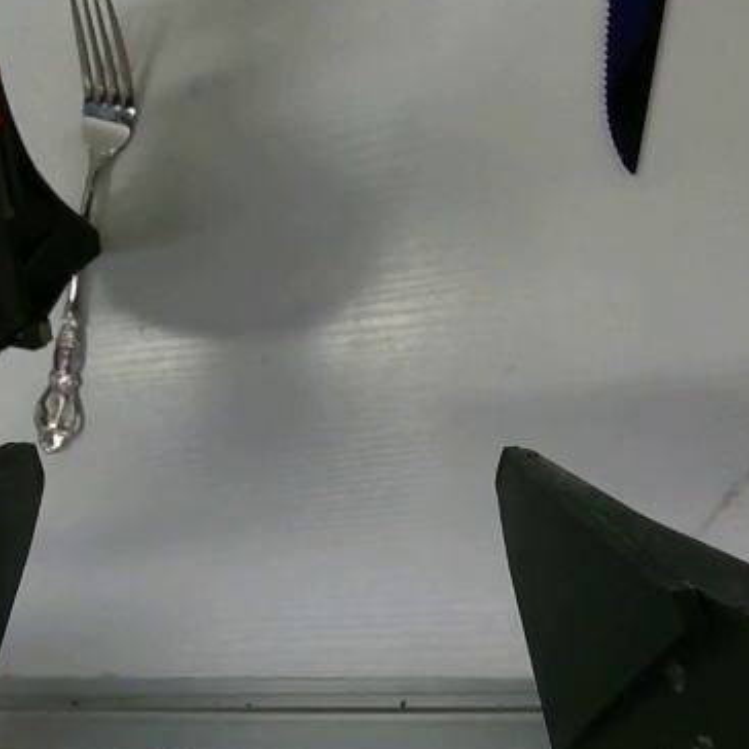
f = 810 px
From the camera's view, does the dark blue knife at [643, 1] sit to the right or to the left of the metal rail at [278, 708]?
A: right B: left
A
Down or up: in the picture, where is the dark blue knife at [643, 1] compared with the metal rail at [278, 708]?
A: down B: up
B
